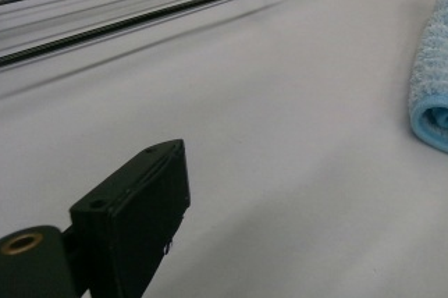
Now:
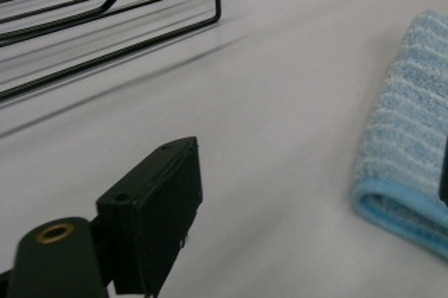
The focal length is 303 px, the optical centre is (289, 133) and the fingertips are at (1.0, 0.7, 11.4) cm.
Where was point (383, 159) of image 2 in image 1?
[439, 80]
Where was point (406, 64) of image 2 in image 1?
[446, 13]
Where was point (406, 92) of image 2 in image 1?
out of view
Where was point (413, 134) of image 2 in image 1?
out of view
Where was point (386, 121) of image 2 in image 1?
[434, 56]
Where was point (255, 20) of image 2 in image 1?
out of view
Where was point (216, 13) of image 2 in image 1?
out of view
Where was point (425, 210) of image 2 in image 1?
out of view
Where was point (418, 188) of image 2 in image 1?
out of view
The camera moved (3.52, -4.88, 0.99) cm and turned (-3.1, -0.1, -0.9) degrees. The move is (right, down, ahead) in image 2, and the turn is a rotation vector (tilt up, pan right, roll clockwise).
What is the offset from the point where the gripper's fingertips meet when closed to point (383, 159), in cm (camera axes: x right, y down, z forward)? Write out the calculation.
Same point in image 1: (439, 80)
Lens distortion: small
Without the rotation = (439, 80) rotated by (3.1, 0.1, 0.9) degrees = (442, 65)
Parallax in y = 65 - 159 = -94 px
Pixels from centre = 65 - 133 = -68 px
Depth = (focal length · move down - pixels from centre · move ahead) / parallax = (303 · (-4.88) - (-68) · 0.99) / (-94) = (-1478.64 - (-67.32)) / (-94) = -1411.32 / (-94) = 15.0 cm
Right of the camera = (x - centre x) · depth / focal length = (383 - 289) · 15.0 / 303 = 4.7 cm
Down from the camera = (y - centre y) · depth / focal length = (159 - 133) · 15.0 / 303 = 1.3 cm
From the fingertips = (right, down, depth) - fingertips = (4.7, 1.3, 15.0) - (1.0, 0.7, 11.4) = (3.7, 0.6, 3.6) cm
Would the fingertips close on that exact spot? no
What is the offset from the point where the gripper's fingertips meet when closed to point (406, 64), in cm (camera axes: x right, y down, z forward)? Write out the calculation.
Same point in image 1: (446, 13)
Lens distortion: small
Without the rotation = (446, 13) rotated by (3.1, 0.1, 0.9) degrees = (452, -4)
Parallax in y = -4 - 64 = -68 px
Pixels from centre = -4 - 133 = -137 px
Depth = (focal length · move down - pixels from centre · move ahead) / parallax = (303 · (-4.88) - (-137) · 0.99) / (-68) = (-1478.64 - (-135.63)) / (-68) = -1343.01 / (-68) = 19.8 cm
Right of the camera = (x - centre x) · depth / focal length = (406 - 289) · 19.8 / 303 = 7.6 cm
Down from the camera = (y - centre y) · depth / focal length = (64 - 133) · 19.8 / 303 = -4.5 cm
From the fingertips = (right, down, depth) - fingertips = (7.6, -4.5, 19.8) - (1.0, 0.7, 11.4) = (6.6, -5.2, 8.4) cm
Would the fingertips close on that exact spot? no
